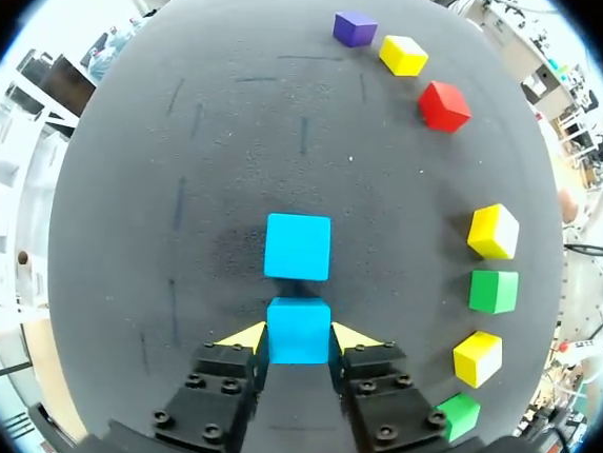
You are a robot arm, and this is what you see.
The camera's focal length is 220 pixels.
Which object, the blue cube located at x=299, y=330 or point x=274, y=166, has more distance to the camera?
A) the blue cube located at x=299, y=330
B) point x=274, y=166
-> B) point x=274, y=166
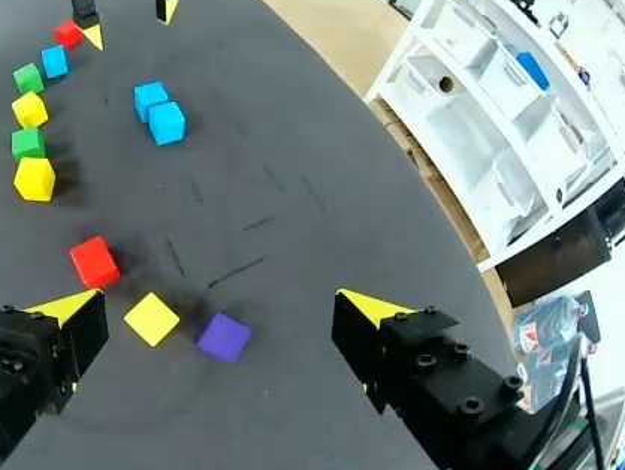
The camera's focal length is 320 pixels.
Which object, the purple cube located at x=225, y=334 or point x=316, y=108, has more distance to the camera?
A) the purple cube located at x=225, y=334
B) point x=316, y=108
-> B) point x=316, y=108
